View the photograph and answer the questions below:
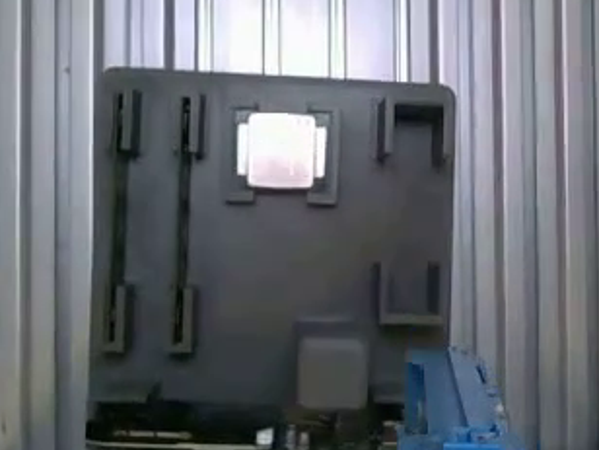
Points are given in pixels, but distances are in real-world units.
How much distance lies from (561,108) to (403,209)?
12.4 centimetres

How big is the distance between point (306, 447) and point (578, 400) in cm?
18.9

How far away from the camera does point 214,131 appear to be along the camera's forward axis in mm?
453

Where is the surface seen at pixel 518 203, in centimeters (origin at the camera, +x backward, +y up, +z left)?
(-46.5, 1.3, -13.7)

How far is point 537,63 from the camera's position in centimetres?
46.7

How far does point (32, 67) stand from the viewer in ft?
1.530

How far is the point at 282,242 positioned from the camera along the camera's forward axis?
0.452 meters

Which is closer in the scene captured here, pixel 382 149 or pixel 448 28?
pixel 382 149

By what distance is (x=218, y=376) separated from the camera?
1.468ft

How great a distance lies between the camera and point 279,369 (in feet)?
1.473

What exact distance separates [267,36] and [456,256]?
0.176 meters

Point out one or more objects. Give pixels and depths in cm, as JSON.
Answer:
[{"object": "tray", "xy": [277, 306], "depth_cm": 45.2}]

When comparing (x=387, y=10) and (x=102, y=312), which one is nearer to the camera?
(x=102, y=312)

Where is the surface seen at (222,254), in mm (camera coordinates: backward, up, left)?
(-452, -17, 43)

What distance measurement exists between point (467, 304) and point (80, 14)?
0.943 feet

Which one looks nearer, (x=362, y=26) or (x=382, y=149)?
(x=382, y=149)

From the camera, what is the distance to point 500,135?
0.468 meters

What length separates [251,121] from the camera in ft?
1.455
